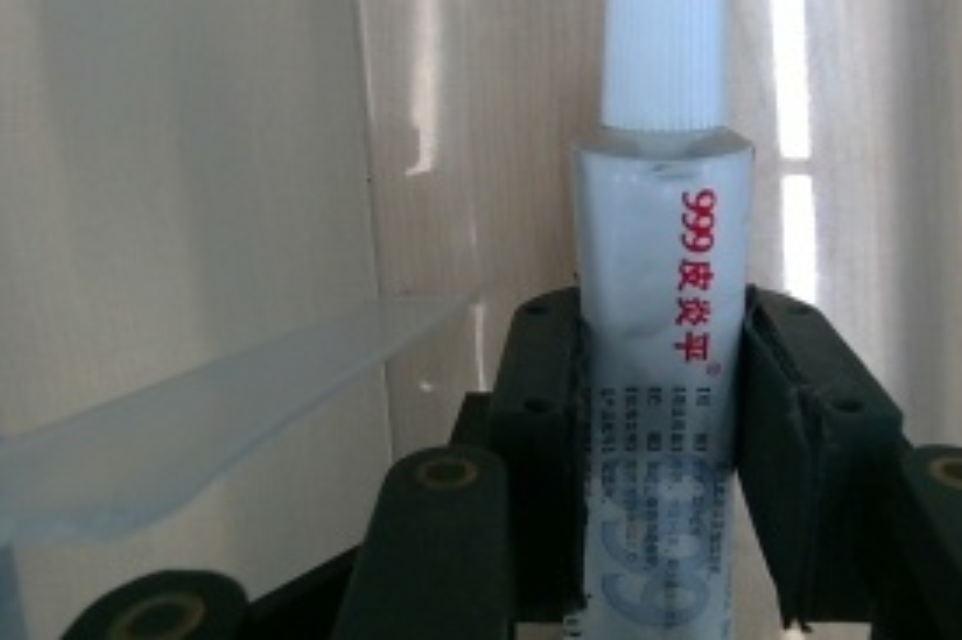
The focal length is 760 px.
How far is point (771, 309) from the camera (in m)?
0.097
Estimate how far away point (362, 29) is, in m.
0.125
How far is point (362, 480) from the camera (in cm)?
13.7
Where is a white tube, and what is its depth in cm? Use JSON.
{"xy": [662, 166], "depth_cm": 8.5}
